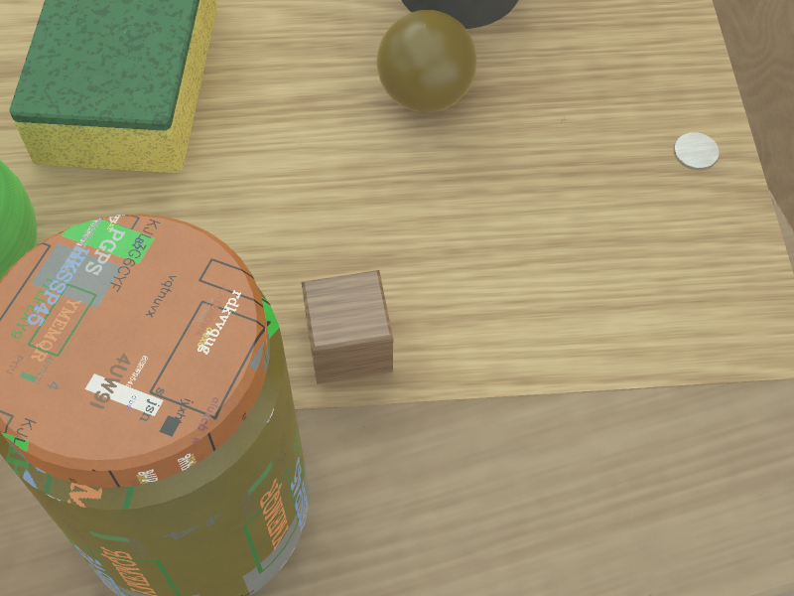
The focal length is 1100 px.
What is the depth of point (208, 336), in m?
0.277
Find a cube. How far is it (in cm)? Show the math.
Location: (348, 327)
Endpoints: (341, 276), (357, 376)
Size in pixels = √((357 - 341)² + (376 - 276)²) = 101 px
Physical size ≈ 3.8 cm
Distance from the camera = focal length × physical size / size in pixels = 1100 × 3.8 / 101 = 41.4 cm
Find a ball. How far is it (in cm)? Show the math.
Location: (427, 61)
Endpoints: (427, 10), (427, 111)
Size in pixels = 111 - 10 = 101 px
Physical size ≈ 4.1 cm
Distance from the camera = focal length × physical size / size in pixels = 1100 × 4.1 / 101 = 44.7 cm
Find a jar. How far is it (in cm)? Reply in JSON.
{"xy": [152, 406], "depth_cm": 26.7}
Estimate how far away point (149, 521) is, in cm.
28.4
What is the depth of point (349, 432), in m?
0.405
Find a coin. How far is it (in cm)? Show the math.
Location: (696, 151)
Endpoints: (674, 150), (719, 150)
Size in pixels = 719 - 674 = 45 px
Physical size ≈ 1.9 cm
Distance from the camera = focal length × physical size / size in pixels = 1100 × 1.9 / 45 = 46.4 cm
